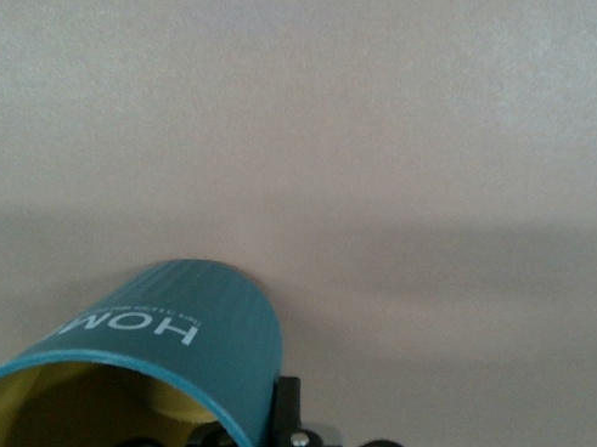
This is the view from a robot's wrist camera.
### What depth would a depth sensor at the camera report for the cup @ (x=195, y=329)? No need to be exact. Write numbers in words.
One hundred thirty millimetres

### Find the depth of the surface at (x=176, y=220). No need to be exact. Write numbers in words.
One hundred ninety-two millimetres

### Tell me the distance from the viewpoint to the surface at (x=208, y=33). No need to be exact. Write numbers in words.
One hundred eighty millimetres

